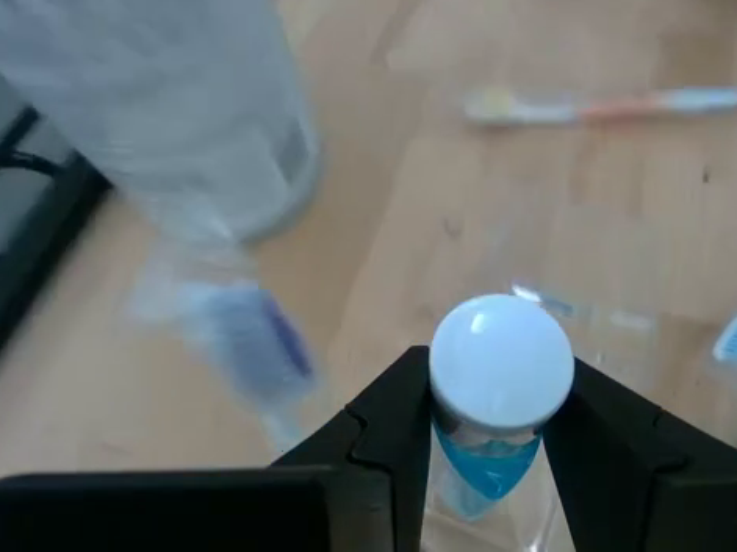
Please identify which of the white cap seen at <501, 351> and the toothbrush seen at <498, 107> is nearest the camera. white cap
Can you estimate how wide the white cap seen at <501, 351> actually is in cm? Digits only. 2.2
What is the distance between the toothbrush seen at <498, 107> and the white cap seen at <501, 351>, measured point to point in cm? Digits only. 26.7
